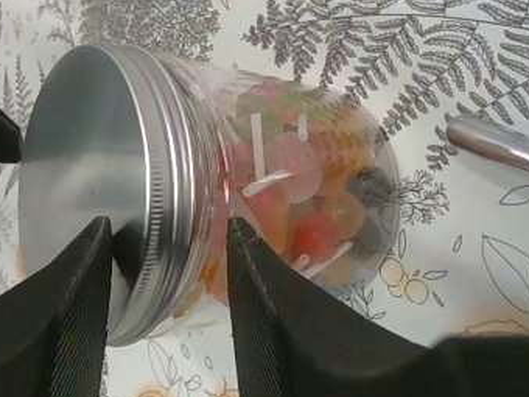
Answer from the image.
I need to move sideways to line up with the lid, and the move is 0.016 m left.
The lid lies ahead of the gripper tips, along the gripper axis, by 0.020 m.
